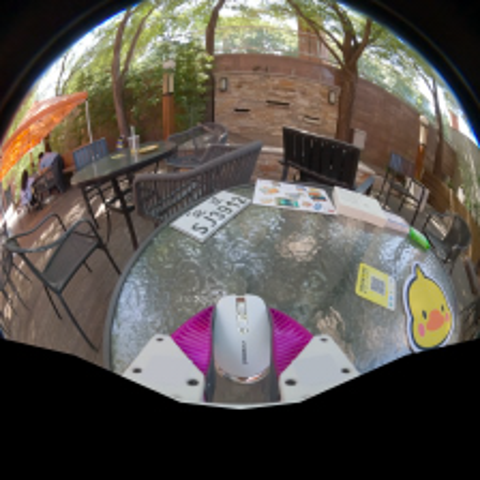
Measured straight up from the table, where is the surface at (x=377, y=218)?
Its height is 2.0 centimetres.
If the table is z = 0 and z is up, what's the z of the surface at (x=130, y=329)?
Its height is 0.0 centimetres.
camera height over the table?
It's 21.2 centimetres up.
